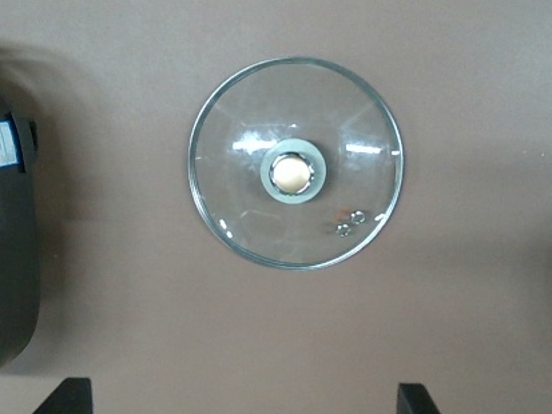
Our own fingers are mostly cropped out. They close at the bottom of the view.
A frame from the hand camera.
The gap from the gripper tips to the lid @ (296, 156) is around 386 mm.
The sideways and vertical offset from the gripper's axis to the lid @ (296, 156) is 28 mm right and 90 mm up.
